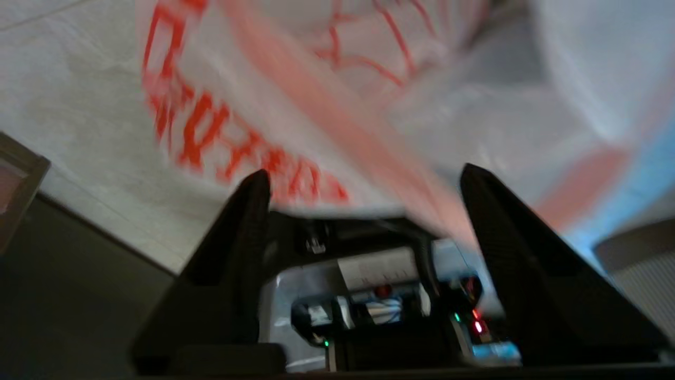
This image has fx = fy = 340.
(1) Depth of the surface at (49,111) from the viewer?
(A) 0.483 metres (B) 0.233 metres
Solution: (A)
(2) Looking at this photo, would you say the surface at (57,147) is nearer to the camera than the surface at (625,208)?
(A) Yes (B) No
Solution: (A)
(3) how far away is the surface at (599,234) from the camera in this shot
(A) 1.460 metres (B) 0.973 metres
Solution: (B)
